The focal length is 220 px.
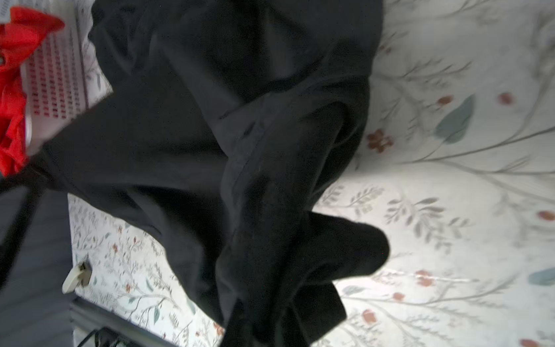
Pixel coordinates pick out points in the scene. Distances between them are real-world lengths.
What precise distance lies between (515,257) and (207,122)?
9.29 inches

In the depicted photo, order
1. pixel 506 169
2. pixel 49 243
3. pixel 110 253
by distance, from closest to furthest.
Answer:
pixel 506 169 < pixel 110 253 < pixel 49 243

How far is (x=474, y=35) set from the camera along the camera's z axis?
6.16 inches

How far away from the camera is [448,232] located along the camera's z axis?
0.17 metres

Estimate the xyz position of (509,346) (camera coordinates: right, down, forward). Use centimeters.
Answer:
(15.2, 10.6, 16.2)

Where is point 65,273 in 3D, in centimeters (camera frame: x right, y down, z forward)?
(-57.9, 25.4, 58.0)

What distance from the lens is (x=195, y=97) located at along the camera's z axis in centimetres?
18.6

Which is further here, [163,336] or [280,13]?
[163,336]

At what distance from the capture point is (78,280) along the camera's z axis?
48.2cm

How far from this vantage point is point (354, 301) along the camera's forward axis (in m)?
0.21

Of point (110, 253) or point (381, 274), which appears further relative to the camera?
point (110, 253)

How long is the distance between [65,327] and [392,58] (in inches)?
35.87

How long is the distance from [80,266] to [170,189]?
49.7cm

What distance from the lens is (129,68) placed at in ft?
1.05

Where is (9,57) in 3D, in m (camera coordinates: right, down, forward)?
(-0.425, -0.172, 0.318)

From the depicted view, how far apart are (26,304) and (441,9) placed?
91.2 centimetres

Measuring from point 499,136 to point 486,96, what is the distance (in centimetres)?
2.6

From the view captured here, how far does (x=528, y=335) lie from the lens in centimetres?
15.7

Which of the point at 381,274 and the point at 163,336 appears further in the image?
the point at 163,336

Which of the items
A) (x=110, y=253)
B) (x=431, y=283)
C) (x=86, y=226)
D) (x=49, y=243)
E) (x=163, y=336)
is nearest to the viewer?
(x=431, y=283)

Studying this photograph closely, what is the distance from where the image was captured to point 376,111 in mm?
189

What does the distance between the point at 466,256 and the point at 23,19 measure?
672 mm

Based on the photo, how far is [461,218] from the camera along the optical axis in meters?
0.17
